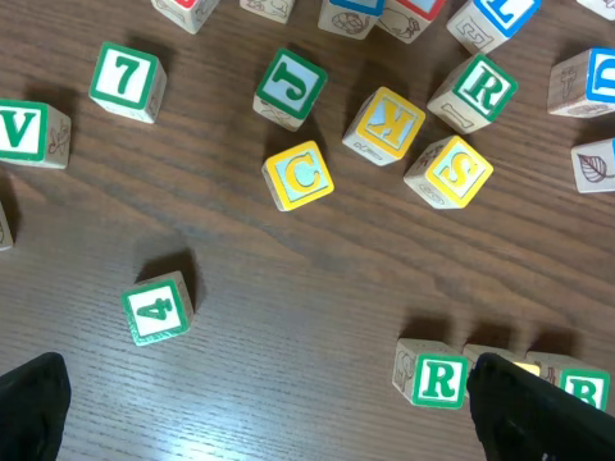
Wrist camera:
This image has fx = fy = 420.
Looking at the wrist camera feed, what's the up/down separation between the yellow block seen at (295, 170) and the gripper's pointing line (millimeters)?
up: 3 millimetres
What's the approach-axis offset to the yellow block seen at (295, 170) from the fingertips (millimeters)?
143 millimetres
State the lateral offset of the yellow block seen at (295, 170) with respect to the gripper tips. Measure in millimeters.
right: 16 millimetres
